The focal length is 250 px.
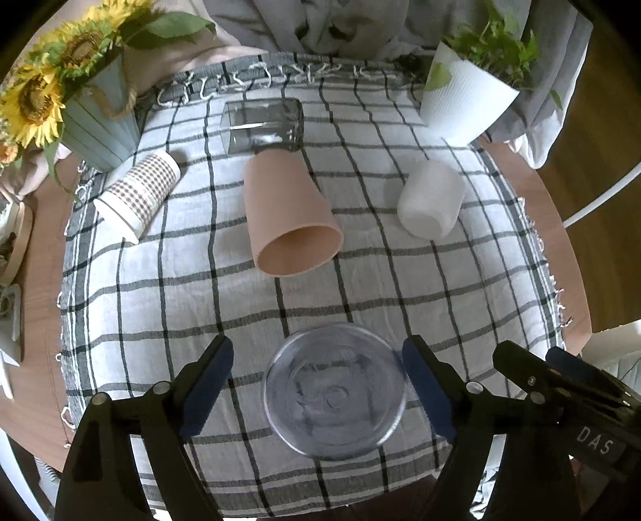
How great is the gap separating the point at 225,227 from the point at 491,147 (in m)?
0.506

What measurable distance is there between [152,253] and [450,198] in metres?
0.319

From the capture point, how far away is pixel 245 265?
0.233 m

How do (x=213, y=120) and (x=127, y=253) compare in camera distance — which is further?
(x=213, y=120)

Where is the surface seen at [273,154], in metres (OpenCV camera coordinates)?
(-0.041, -0.111, 0.211)

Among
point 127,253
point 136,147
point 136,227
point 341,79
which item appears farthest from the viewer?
point 341,79

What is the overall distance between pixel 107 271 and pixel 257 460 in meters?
0.263

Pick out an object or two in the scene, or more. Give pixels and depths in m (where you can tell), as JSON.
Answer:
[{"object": "clear cup", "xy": [334, 390]}, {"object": "checked cloth", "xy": [167, 305], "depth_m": 0.212}]

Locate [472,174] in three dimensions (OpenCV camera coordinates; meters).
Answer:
(0.245, -0.153, 0.309)

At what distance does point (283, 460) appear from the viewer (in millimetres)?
179

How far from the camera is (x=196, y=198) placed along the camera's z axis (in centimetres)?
25.1

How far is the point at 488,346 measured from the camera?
22.9 cm

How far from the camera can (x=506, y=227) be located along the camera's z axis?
0.935ft

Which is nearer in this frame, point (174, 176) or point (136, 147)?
point (174, 176)

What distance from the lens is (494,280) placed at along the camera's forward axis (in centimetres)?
25.6

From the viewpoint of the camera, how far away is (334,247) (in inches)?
8.38

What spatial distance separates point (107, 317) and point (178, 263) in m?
0.113

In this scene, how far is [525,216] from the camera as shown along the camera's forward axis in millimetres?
293
